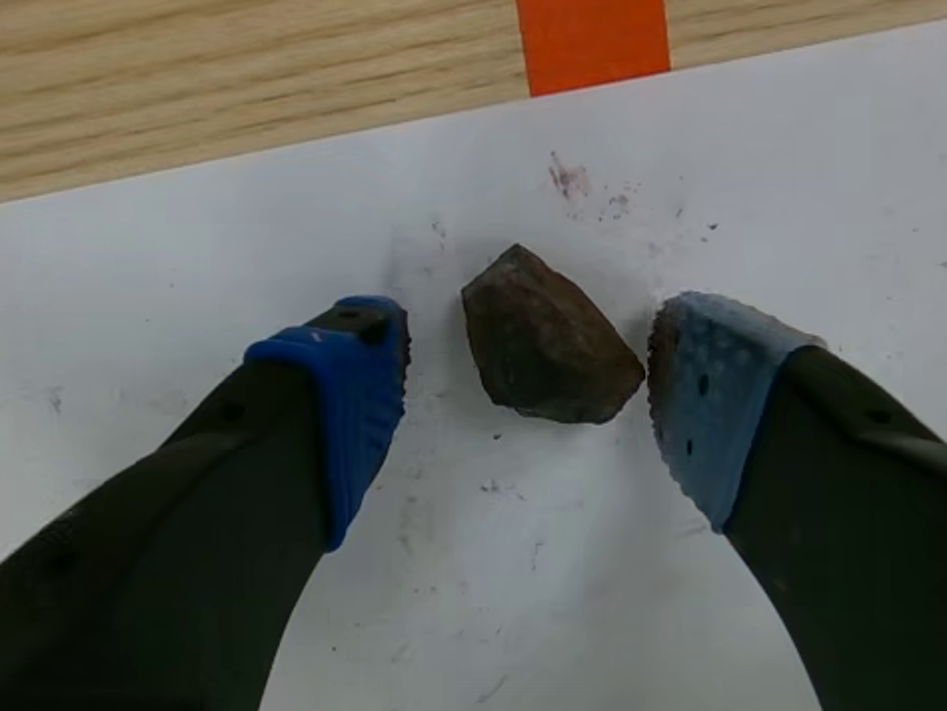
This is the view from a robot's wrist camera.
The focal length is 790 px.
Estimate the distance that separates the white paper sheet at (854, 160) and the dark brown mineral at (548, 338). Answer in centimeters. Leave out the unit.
5.3

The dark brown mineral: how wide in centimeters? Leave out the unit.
2.7

